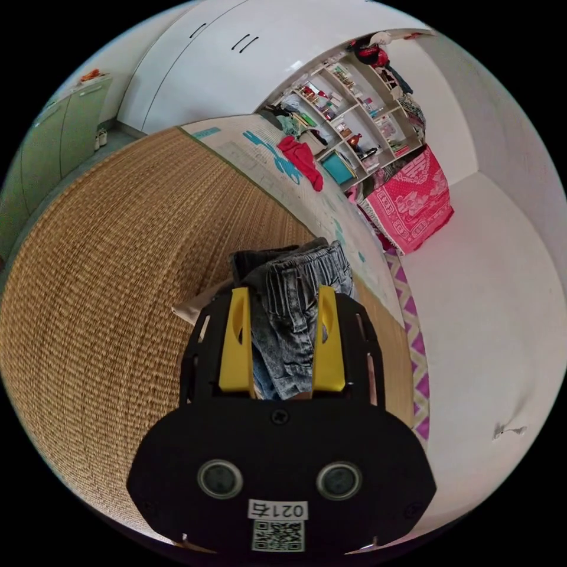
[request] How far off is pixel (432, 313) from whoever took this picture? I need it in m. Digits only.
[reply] 1.46
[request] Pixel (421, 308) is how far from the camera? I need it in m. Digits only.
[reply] 1.59
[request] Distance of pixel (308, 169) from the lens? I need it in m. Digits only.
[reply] 1.11
